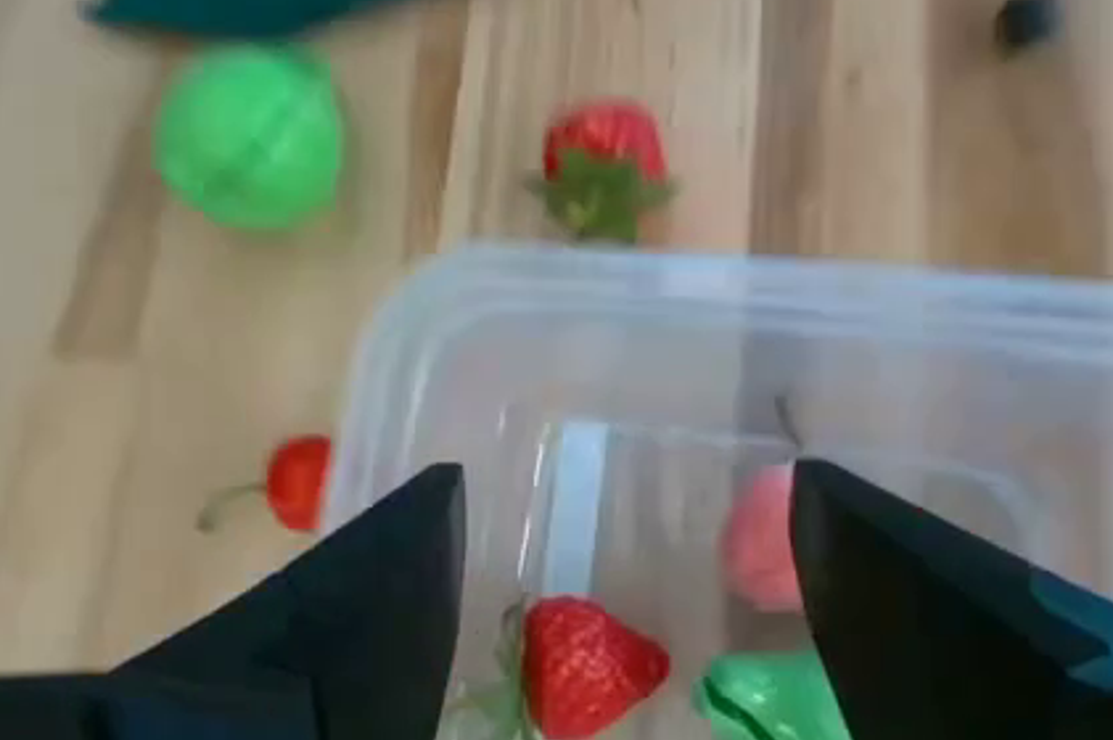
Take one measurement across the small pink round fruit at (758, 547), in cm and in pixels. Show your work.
Real size ≈ 3.1 cm
Edges: (753, 474), (763, 608)
Size in the image = √((763 - 753)² + (608 - 474)²) = 134 px
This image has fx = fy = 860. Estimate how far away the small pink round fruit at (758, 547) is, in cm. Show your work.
Depth = focal length · real size / size in the image = 860 · 3.1 / 134 = 19.9 cm
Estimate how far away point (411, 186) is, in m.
0.255
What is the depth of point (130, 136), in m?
0.283
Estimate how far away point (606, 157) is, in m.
0.221
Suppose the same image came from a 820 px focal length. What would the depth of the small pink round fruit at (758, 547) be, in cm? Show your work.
Depth = focal length · real size / size in the image = 820 · 3.1 / 134 = 19.0 cm
